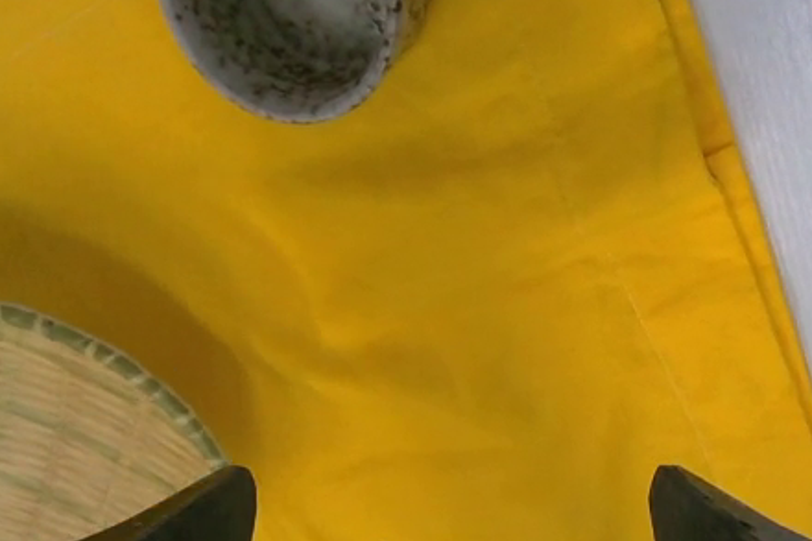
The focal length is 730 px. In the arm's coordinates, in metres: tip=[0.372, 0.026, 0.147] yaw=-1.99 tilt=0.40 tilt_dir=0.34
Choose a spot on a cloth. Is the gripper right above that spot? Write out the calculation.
Cloth: at (478, 298)
Where the gripper would land: (556, 241)
Offset right in the picture ≈ -0.028 m
Offset up in the picture ≈ -0.027 m
Picture right, in the arm's axes = (cos(yaw), sin(yaw)) = (cos(-1.99), sin(-1.99)) = (-0.407, -0.913)
Picture up, in the arm's axes = (-sin(yaw), cos(yaw)) = (0.913, -0.407)
Move = offset right × picture right + offset up × picture up = -0.028 × (-0.407, -0.913) + (-0.027) × (0.913, -0.407) = (-0.013, 0.037) m
Target = tip + move = (0.372, 0.026) + (-0.013, 0.037) = (0.359, 0.063) m
Length of the move = √((-0.013)² + 0.037²) = 0.039 m
Lined up (within 0.02 m)? 0.039 ≥ 0.02, so no
